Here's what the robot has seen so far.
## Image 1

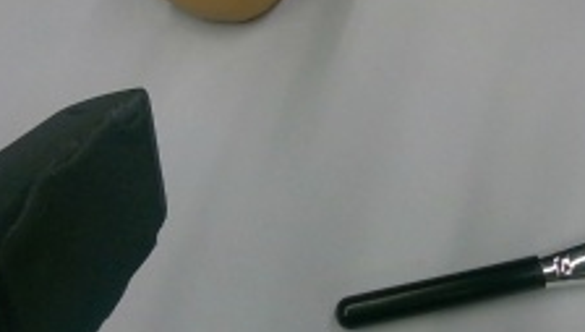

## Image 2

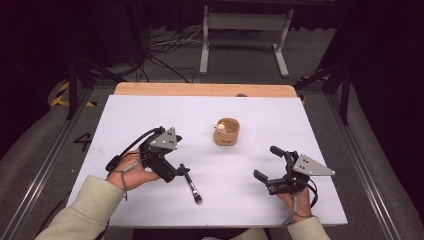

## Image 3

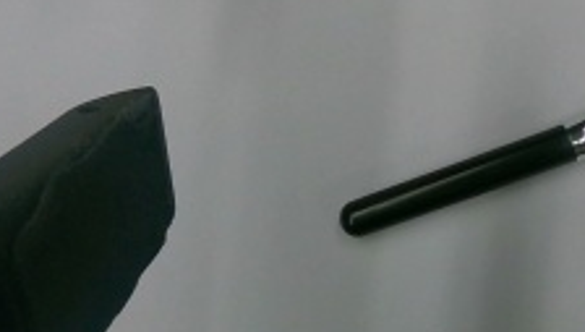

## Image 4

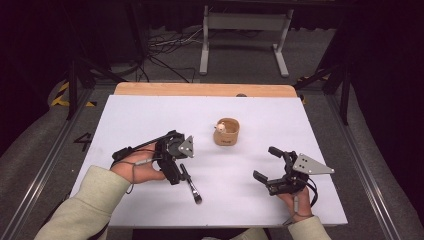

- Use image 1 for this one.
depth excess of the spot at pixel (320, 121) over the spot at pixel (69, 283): 17.9 centimeters.
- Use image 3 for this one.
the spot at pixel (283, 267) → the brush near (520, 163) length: 8.7 centimeters.
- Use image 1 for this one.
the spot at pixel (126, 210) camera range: 7.7 centimeters.
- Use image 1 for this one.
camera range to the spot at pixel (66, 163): 6.8 centimeters.
